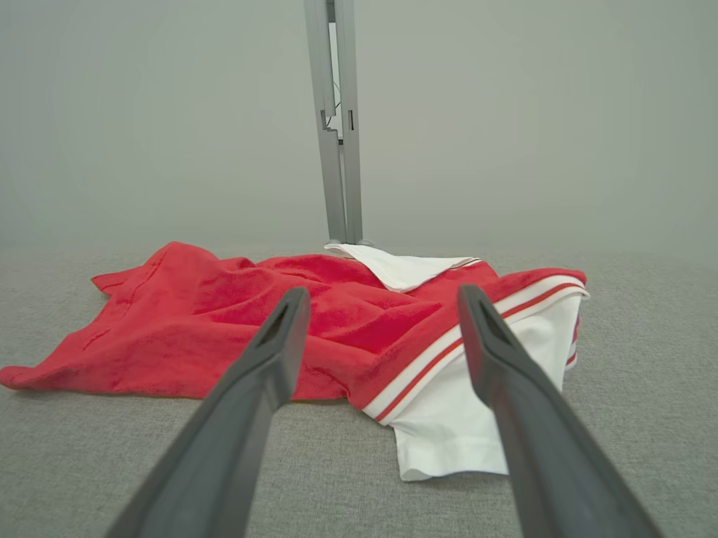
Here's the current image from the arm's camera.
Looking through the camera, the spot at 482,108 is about 63.0 cm away.
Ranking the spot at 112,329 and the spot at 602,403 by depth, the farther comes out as the spot at 112,329.
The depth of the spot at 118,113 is 73.2 cm.
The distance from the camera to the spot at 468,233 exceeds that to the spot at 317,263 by 36.9 cm.
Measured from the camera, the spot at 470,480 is 20.5 cm away.
